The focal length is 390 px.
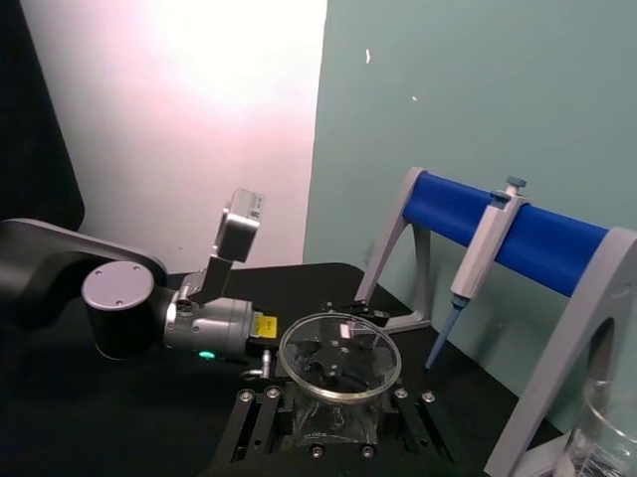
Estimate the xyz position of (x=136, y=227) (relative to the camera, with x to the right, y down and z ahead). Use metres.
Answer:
(-0.448, -0.029, 0.977)

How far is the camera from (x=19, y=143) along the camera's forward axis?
27.69 inches

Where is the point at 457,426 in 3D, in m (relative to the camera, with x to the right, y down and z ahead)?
(0.169, 0.225, 0.465)

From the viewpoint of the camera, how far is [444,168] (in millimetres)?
641

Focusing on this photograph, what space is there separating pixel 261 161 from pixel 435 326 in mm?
620

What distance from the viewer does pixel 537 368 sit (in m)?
0.363

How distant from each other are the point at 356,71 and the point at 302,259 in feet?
1.866

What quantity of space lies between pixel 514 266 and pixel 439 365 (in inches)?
9.19

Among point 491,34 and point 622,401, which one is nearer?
point 622,401

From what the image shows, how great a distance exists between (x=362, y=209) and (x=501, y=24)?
0.440 metres

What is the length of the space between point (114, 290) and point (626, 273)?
44.1cm

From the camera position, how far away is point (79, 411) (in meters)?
0.422

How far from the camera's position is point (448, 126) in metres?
0.627

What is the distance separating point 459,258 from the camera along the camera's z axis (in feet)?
2.044

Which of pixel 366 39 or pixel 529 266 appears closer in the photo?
pixel 529 266

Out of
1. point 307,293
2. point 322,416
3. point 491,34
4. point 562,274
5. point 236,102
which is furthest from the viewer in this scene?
point 236,102

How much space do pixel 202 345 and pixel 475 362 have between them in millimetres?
433

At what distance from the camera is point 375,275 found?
59.0cm

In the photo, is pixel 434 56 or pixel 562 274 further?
pixel 434 56

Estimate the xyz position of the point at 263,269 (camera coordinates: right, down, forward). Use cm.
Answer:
(-10.9, 6.5, 81.6)

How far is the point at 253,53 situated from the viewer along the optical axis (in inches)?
36.98

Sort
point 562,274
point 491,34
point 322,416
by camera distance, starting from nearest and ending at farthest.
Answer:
point 322,416, point 562,274, point 491,34

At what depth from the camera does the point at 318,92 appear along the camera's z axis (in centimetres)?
103.8
